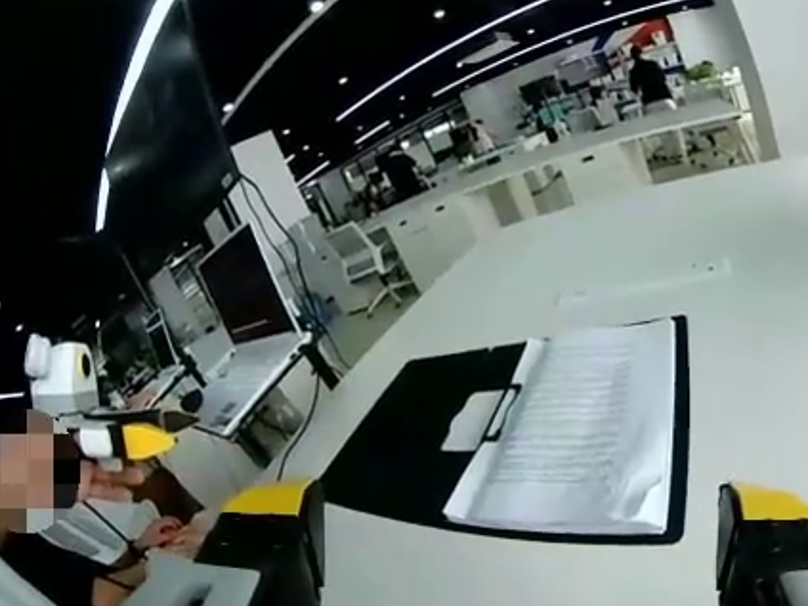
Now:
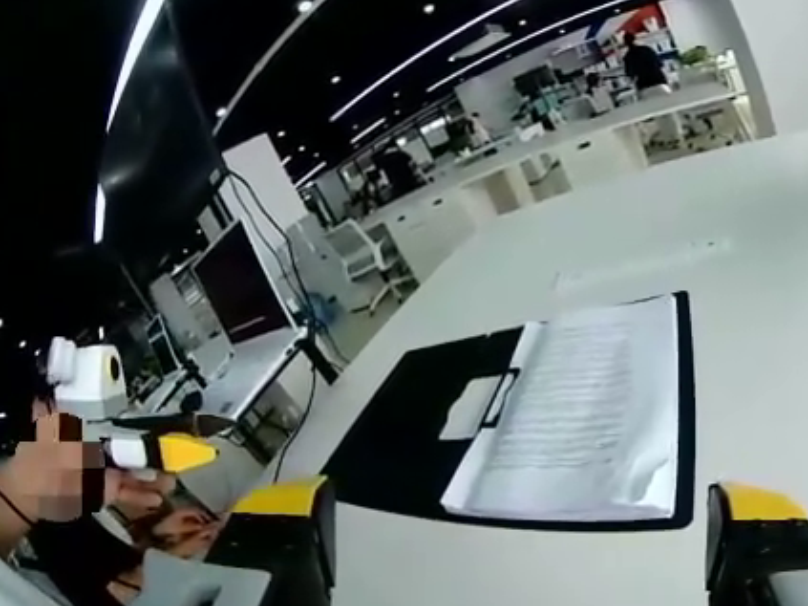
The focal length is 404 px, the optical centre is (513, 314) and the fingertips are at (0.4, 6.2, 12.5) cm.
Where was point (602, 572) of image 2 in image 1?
[598, 582]
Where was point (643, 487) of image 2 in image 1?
[637, 503]
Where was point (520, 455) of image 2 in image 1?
[521, 470]
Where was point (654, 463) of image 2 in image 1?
[648, 482]
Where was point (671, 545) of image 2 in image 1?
[664, 559]
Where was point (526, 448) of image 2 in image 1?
[527, 463]
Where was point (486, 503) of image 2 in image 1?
[487, 514]
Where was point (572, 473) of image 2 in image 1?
[570, 488]
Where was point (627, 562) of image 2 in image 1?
[621, 574]
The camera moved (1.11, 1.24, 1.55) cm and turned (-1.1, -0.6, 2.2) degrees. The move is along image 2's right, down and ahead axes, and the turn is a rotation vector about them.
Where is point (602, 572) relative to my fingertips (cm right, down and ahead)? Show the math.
Match in image 1: (598, 582)
Lens distortion: too large to triangulate
Depth by eye ≈ 24.2 cm
Right of the camera ≈ 6.4 cm
Down from the camera ≈ 18.5 cm
From the fingertips = (right, down, depth) − fingertips = (6.4, 18.5, 24.2) − (0.4, 6.2, 12.5) = (6.0, 12.3, 11.7) cm
Is that point where the fingertips would close? no
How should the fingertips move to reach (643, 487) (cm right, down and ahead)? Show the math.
Match in image 1: (637, 503)
Lens distortion: too large to triangulate
Depth by eye ≈ 27.7 cm
Right of the camera ≈ 9.9 cm
Down from the camera ≈ 13.2 cm
From the fingertips = (right, down, depth) − fingertips = (9.9, 13.2, 27.7) − (0.4, 6.2, 12.5) = (9.5, 7.0, 15.2) cm
Is that point where the fingertips would close? no
